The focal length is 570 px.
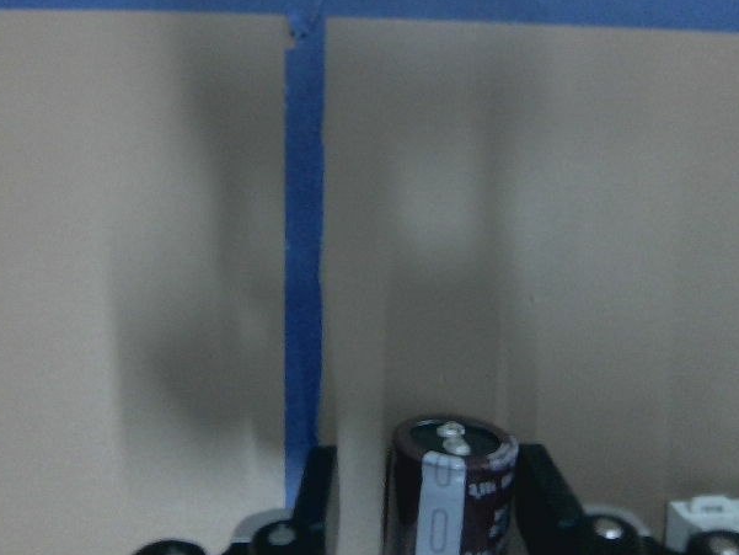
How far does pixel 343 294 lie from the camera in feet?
0.48

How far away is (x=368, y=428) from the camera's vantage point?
0.499 ft

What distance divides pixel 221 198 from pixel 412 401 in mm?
72

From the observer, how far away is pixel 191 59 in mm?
139

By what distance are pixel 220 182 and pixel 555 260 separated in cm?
8.8

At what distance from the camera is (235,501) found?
15.4 cm

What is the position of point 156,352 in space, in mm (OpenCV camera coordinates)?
(-55, 19, 148)

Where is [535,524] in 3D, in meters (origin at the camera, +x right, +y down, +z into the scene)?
(0.040, 0.060, 0.137)

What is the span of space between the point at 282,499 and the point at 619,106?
0.442 ft

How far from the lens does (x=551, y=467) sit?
0.460ft

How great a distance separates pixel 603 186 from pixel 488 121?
3.4 cm

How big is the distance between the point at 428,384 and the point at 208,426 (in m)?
0.06

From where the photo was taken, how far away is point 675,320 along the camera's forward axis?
14.9cm

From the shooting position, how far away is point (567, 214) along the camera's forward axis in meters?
0.14

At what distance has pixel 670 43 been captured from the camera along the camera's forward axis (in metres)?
0.14

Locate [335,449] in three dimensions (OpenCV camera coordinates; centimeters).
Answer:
(-0.9, 4.6, 15.2)

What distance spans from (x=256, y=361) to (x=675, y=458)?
0.12 meters

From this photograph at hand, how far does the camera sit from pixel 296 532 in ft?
0.37
